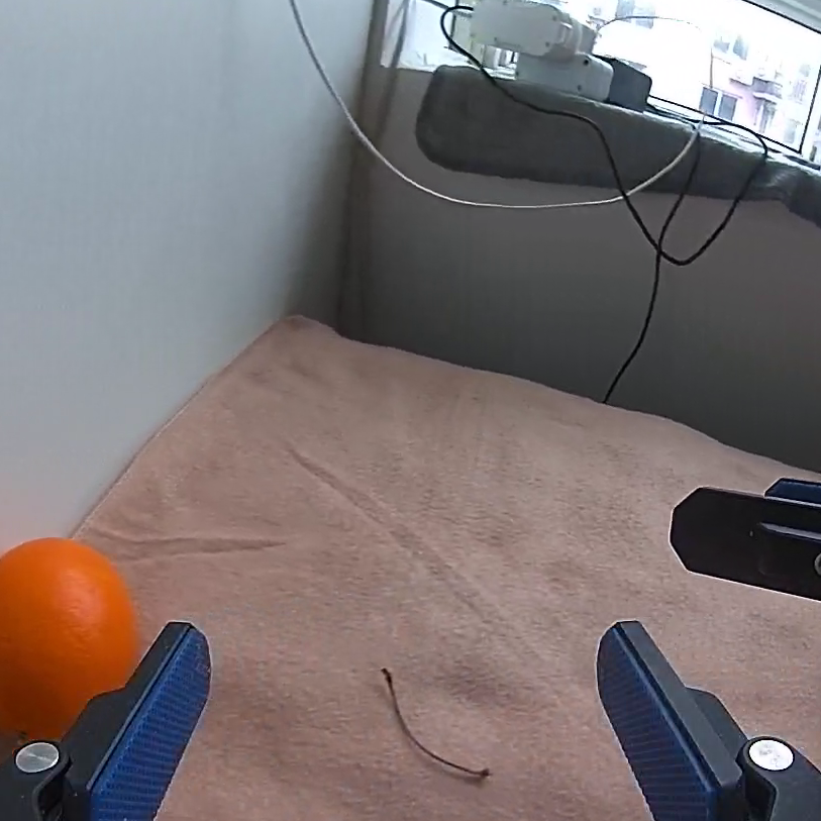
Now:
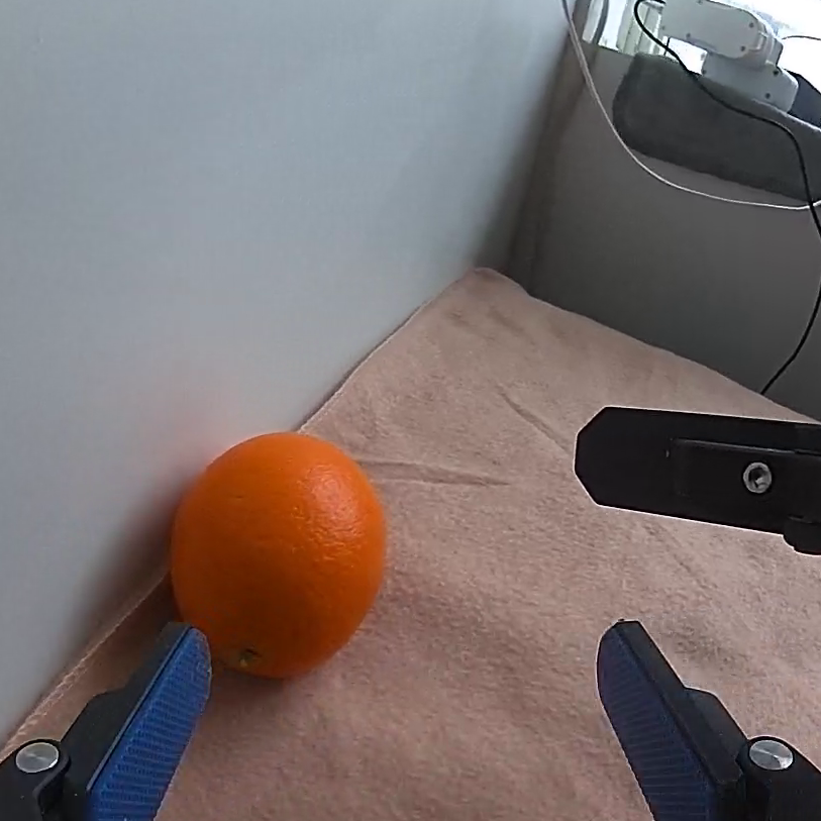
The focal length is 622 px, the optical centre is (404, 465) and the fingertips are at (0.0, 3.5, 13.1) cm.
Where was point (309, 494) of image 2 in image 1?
[59, 596]
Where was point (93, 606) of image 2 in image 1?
out of view
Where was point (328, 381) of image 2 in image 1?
[115, 466]
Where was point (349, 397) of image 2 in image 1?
[136, 479]
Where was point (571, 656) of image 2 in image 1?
[330, 711]
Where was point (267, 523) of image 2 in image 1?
[30, 627]
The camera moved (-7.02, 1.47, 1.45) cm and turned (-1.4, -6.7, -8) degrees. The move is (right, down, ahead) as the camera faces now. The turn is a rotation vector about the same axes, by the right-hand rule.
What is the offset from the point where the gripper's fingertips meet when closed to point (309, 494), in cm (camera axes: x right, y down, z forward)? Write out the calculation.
Same point in image 1: (59, 596)
Lens distortion: too large to triangulate
Estimated depth ≈ 16.7 cm
Right of the camera = (x − centre x) × depth / focal length = (309 − 404) × 16.7 / 622 = -2.6 cm
Down from the camera = (y − centre y) × depth / focal length = (494 − 465) × 16.7 / 622 = 0.8 cm
Offset = (right, down, depth) − fingertips = (-2.6, 0.8, 16.7) − (0.0, 3.5, 13.1) = (-2.6, -2.7, 3.6) cm
Would closing now pinch that exact spot? no
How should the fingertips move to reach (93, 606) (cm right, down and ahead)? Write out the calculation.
Same point in image 1: out of view, so can't triangulate
Estimated depth ≈ 16.3 cm
Right of the camera ≈ -9.1 cm
Down from the camera ≈ 4.1 cm
Offset = (right, down, depth) − fingertips = (-9.1, 4.1, 16.3) − (0.0, 3.5, 13.1) = (-9.1, 0.6, 3.2) cm
Would closing now pinch that exact spot? no
